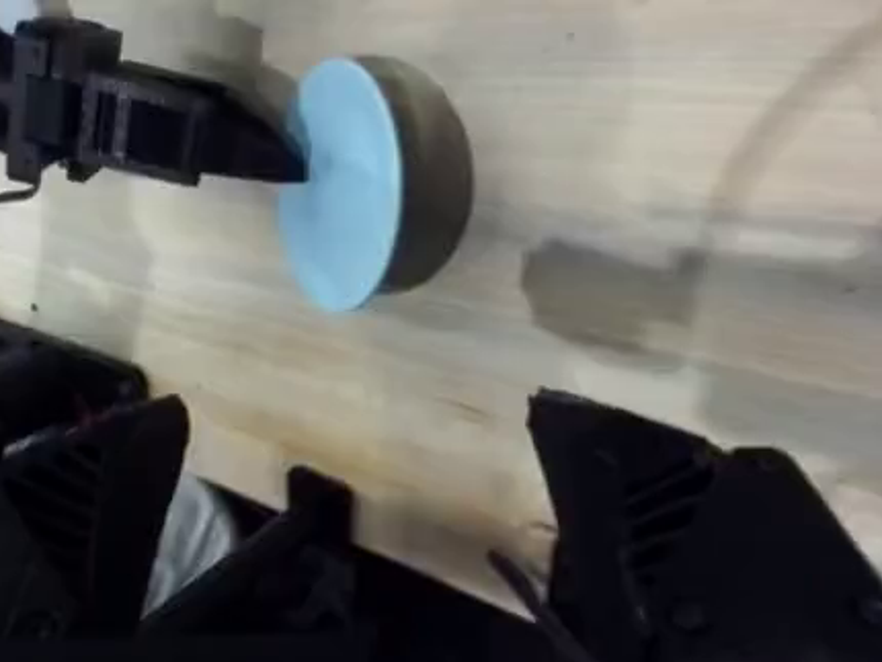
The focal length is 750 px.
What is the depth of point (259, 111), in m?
0.39
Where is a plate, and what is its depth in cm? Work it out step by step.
Pixel: (341, 187)
Edges: (341, 58), (341, 310)
Apparent size = 310 - 58 = 252 px
Physical size ≈ 11.2 cm
Distance = focal length × physical size / apparent size = 750 × 11.2 / 252 = 33.3 cm
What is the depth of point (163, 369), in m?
0.51
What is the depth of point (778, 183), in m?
0.27
